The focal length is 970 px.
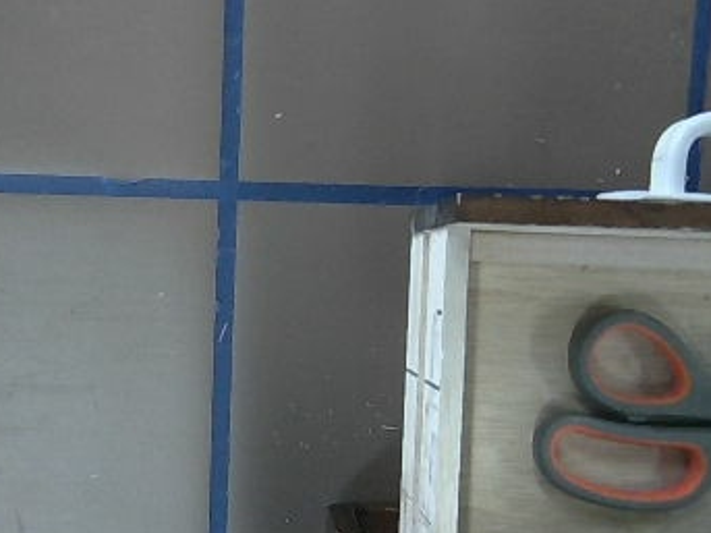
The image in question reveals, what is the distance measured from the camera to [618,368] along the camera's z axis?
39.8 centimetres

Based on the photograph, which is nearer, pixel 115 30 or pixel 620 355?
pixel 620 355

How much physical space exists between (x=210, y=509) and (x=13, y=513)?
10.3 centimetres

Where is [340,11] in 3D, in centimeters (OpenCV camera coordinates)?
(-0.8, -12.8, 49.7)

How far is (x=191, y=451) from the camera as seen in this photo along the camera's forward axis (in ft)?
1.63

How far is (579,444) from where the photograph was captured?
1.293ft

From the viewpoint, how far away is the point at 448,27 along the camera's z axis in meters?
0.51

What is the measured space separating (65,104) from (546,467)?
0.947 feet

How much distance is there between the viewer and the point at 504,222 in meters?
0.32

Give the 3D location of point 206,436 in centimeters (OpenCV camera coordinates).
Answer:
(-7.8, 8.9, 49.9)

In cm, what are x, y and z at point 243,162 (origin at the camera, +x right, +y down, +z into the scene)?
(-5.7, -5.3, 49.4)

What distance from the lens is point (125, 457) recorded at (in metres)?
0.49

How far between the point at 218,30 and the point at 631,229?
24.7 cm

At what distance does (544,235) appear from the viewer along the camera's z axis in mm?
347

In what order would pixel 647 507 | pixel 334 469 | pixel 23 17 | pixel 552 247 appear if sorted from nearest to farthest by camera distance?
pixel 552 247 → pixel 647 507 → pixel 23 17 → pixel 334 469

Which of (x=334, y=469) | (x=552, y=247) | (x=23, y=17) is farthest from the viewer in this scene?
(x=334, y=469)

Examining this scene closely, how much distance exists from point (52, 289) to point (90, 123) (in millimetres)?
86

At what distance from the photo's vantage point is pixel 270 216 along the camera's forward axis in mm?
497

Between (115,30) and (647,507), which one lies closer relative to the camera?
(647,507)

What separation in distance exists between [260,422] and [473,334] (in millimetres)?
157

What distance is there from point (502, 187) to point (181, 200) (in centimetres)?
16.6

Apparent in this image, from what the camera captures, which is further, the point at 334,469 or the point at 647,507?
the point at 334,469

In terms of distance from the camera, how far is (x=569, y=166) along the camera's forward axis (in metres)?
0.52
